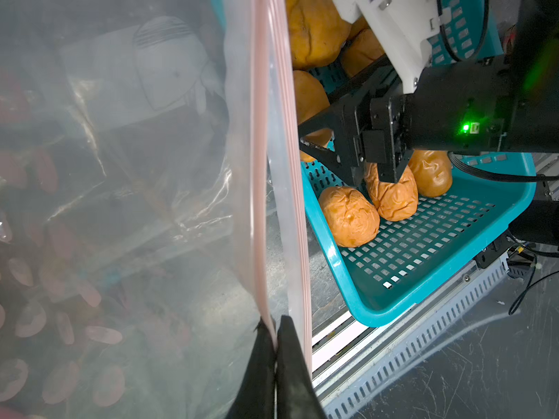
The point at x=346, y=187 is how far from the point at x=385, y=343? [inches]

9.2 in

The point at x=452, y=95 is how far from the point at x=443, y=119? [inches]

0.5 in

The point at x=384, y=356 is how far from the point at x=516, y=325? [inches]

10.9 in

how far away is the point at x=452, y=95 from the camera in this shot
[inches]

5.7 in

